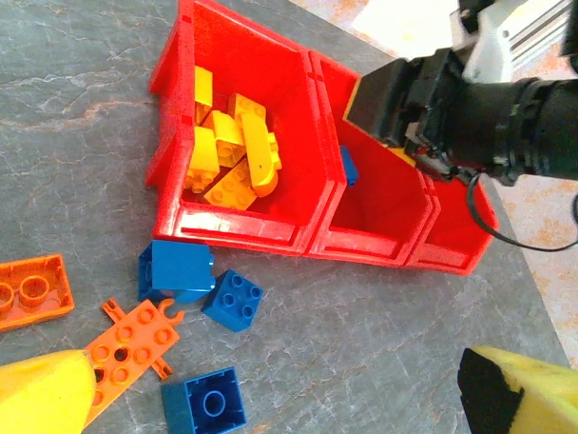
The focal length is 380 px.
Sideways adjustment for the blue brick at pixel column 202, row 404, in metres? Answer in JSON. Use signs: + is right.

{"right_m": -0.038}

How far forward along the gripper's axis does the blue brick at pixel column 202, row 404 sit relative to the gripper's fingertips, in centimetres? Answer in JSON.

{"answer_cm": 7.0}

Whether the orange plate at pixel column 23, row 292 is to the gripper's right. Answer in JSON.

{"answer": false}

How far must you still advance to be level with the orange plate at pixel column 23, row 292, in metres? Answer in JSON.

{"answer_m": 0.087}

